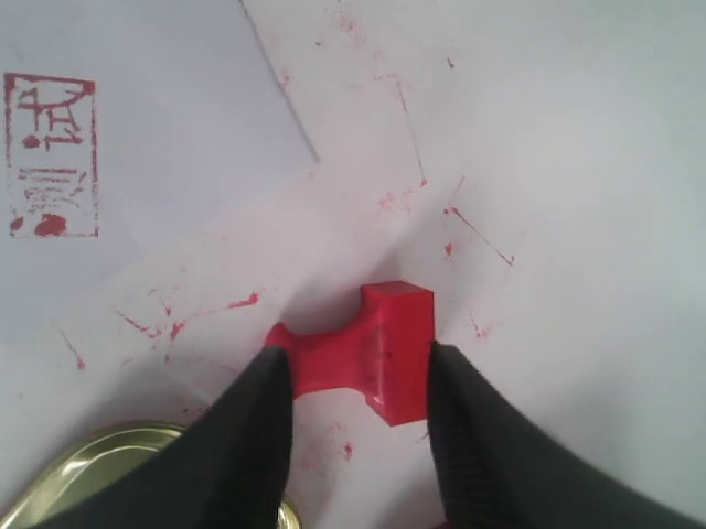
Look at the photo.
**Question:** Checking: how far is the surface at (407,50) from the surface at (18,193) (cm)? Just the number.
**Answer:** 12.5

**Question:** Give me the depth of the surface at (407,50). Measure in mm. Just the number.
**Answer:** 186

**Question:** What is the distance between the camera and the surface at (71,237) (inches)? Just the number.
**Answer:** 5.6

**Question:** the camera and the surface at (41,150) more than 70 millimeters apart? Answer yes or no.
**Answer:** Yes

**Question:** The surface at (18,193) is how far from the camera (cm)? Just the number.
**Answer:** 13.5

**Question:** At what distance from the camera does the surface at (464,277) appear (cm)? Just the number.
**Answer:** 20.4

